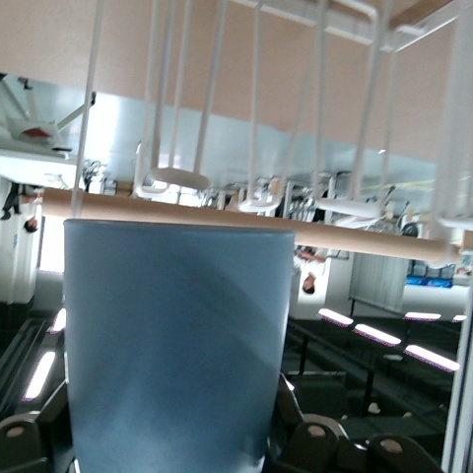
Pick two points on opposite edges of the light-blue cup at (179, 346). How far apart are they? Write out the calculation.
Actual size ≈ 7.4 cm
Endpoints: (66, 346), (282, 346)
Apparent size = 282 - 66 = 216 px
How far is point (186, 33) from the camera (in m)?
0.329
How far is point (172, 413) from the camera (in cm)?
12.1
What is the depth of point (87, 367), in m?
0.125
